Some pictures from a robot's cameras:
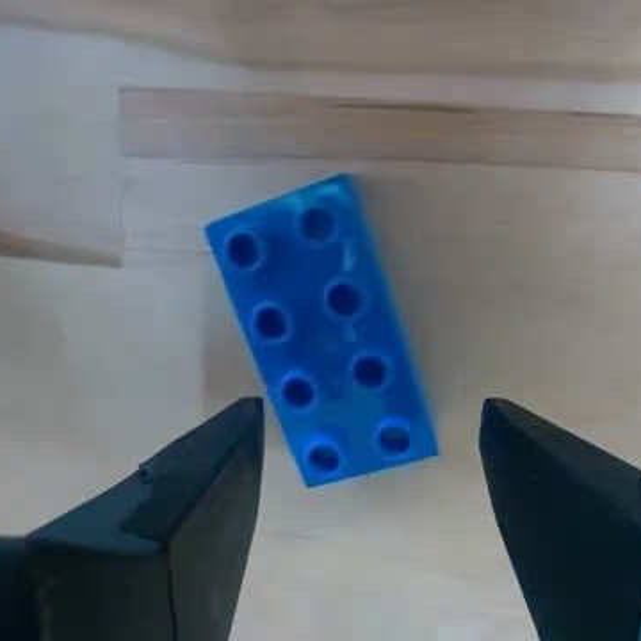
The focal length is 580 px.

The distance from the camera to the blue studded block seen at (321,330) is 12.0 cm.
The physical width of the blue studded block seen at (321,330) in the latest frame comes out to 3.1 cm.
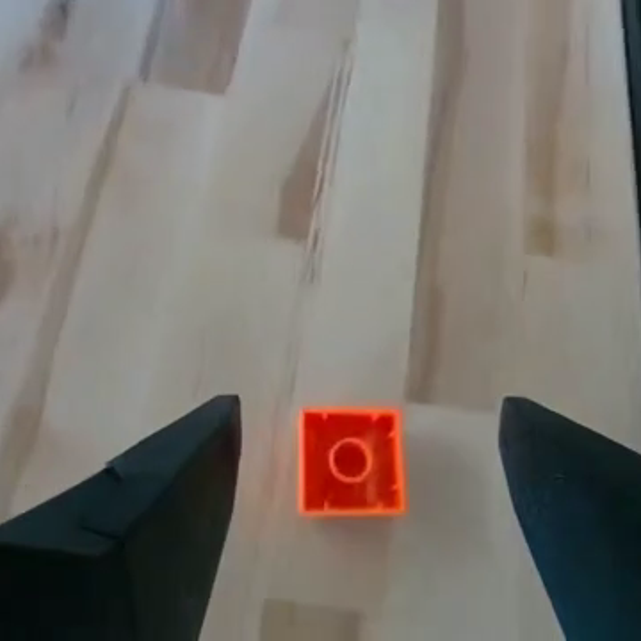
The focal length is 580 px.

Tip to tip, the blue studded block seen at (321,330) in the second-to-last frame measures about 6.2 cm.
